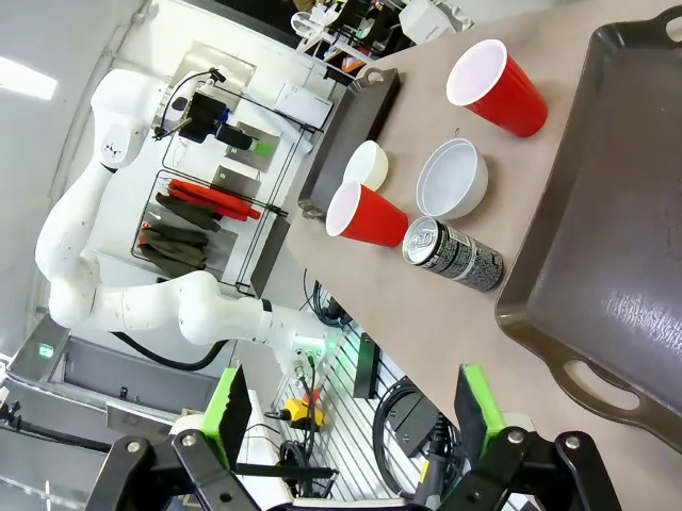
* **the dark can @ (453, 254) depth value:** 37.8 cm
* **the surface at (589, 313) depth value:** 30.5 cm
* **the surface at (498, 444) depth value:** 9.0 cm
* **the grey-white bowl @ (453, 176) depth value:** 52.8 cm
* **the surface at (297, 429) depth value:** 95.0 cm
